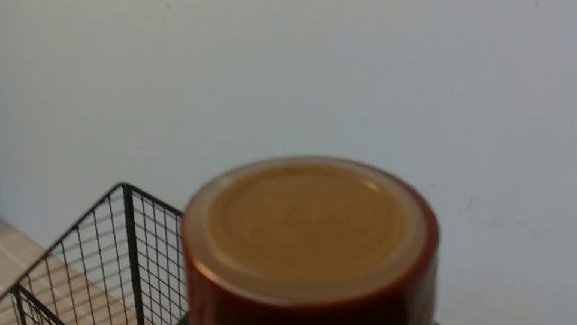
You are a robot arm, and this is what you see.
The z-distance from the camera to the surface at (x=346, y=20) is 31.9 centimetres.
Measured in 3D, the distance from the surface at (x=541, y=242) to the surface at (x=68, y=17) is 44.3 centimetres.
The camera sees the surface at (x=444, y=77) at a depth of 29.2 centimetres.
